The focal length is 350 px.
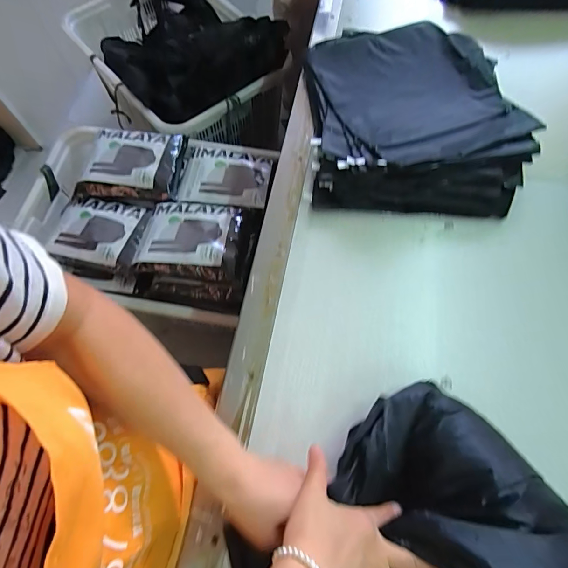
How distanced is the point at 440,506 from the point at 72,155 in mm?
1319

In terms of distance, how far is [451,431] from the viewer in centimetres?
36.3

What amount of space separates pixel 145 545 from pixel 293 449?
17.6cm

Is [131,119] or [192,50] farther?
[131,119]

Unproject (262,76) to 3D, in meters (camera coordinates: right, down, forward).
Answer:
(-0.076, -0.725, 1.233)

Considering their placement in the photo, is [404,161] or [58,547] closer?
[58,547]

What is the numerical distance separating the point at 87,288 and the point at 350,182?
15.50 inches

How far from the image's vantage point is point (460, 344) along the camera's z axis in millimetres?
488

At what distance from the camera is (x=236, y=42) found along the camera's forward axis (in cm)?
112.0

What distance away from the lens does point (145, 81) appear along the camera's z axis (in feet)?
4.035

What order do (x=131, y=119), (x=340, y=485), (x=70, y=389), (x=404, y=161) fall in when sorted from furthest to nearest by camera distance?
1. (x=131, y=119)
2. (x=404, y=161)
3. (x=340, y=485)
4. (x=70, y=389)

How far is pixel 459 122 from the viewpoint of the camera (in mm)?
602

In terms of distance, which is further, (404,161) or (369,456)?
(404,161)

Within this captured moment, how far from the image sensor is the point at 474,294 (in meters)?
0.518

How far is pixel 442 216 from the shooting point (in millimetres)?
552

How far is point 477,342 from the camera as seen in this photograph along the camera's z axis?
0.490 m

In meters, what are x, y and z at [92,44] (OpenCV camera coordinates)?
(-0.803, -1.007, 1.484)

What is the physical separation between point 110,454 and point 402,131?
0.602 metres

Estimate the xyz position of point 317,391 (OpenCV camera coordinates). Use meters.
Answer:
(0.044, 0.138, 0.455)

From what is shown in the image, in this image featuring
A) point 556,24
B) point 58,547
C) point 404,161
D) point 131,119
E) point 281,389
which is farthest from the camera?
point 131,119

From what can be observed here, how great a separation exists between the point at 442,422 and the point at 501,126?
488 mm

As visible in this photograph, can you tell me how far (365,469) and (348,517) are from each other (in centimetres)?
5.7

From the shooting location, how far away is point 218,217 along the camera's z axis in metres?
0.951
